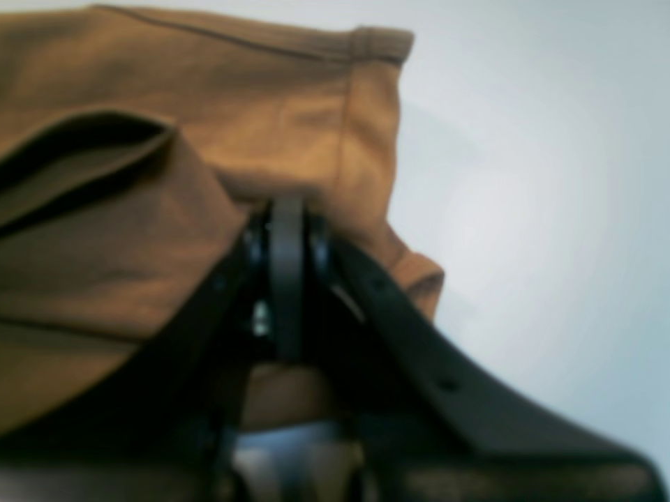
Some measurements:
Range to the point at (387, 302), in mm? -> 78
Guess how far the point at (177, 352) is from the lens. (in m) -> 0.061
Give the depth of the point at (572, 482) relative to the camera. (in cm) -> 3.8
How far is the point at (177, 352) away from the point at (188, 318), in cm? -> 1.0
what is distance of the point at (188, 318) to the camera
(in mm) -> 70
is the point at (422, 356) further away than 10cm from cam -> No.
